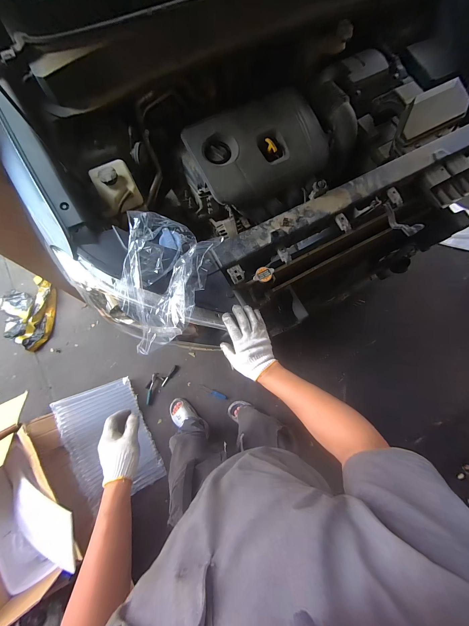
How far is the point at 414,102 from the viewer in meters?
0.767

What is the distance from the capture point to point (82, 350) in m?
1.578

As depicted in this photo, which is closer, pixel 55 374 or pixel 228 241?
pixel 228 241

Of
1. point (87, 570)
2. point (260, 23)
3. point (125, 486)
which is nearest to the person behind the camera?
point (87, 570)

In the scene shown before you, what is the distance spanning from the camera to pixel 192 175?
2.633ft

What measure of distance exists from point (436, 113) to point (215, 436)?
171.1cm

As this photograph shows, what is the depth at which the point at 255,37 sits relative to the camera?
90.6 centimetres

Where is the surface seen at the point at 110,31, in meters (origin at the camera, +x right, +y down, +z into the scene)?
(-0.334, -0.760, 0.639)

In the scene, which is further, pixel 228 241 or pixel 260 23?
pixel 260 23

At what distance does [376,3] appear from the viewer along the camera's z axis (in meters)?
0.823

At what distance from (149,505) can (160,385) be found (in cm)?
66.6

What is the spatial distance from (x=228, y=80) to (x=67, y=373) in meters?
1.828

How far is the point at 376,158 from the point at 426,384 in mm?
1588

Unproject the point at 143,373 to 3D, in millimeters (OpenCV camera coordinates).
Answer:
(-578, 383, 1493)

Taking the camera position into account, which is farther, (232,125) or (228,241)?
(232,125)

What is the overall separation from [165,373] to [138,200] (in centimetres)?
106.5

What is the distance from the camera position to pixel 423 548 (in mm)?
188

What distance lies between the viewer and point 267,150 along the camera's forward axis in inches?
32.28

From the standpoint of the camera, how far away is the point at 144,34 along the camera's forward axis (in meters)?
0.677

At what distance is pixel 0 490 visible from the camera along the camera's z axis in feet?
4.014

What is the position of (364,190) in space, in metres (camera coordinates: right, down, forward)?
(0.385, -0.362, 0.700)

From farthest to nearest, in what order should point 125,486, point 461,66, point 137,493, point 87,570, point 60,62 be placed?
point 137,493
point 461,66
point 60,62
point 125,486
point 87,570

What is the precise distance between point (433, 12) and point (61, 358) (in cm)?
254.6
